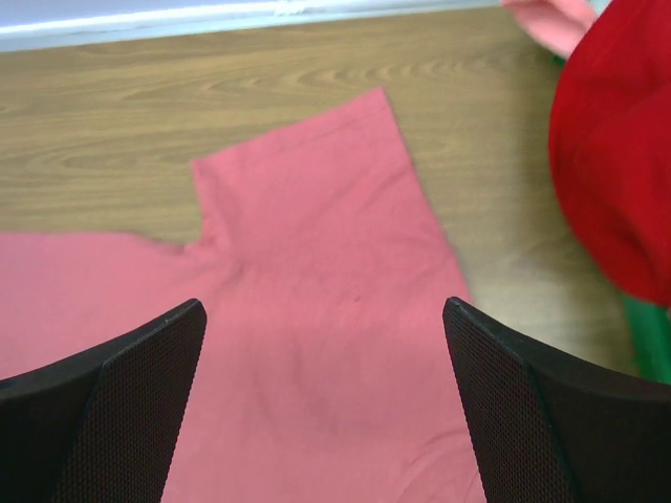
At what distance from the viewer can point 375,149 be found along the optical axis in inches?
14.39

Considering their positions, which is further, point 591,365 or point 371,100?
point 371,100

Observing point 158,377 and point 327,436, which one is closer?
point 158,377

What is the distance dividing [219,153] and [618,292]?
359mm

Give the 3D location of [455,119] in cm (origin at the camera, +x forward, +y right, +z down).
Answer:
(35.8, 10.2, -11.7)

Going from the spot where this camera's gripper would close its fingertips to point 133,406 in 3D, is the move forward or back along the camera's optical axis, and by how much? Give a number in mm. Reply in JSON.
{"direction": "back", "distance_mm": 51}

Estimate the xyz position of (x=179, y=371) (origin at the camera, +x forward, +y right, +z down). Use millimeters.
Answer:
(125, -48, 36)

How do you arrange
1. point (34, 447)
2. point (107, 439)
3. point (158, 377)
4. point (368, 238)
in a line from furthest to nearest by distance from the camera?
point (368, 238), point (158, 377), point (107, 439), point (34, 447)

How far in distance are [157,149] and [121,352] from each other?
0.358 m

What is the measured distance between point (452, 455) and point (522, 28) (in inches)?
14.44

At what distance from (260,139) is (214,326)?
177 millimetres

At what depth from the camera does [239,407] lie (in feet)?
1.121

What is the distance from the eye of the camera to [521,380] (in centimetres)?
8.6

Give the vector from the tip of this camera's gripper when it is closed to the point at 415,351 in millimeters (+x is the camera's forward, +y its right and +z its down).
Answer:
(177, 67, 58)

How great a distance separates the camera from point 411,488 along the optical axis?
308 mm

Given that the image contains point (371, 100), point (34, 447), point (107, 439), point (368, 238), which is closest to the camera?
point (34, 447)

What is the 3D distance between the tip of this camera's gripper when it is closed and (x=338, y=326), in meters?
0.196

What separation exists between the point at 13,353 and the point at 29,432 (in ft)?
1.378

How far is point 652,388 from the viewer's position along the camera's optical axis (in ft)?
0.222

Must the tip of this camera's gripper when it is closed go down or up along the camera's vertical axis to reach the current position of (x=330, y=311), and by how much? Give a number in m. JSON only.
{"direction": "down", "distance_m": 0.029}

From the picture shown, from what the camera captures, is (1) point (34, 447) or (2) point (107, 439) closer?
(1) point (34, 447)

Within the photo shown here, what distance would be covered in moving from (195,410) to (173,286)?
0.361ft

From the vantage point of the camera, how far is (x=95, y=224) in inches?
15.75

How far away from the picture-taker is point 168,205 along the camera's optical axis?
39.0 centimetres

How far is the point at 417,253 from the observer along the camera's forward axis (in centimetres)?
34.1

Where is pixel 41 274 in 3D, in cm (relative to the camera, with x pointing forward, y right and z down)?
(40.0, -29.2, 2.0)

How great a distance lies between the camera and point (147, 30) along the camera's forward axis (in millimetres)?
437
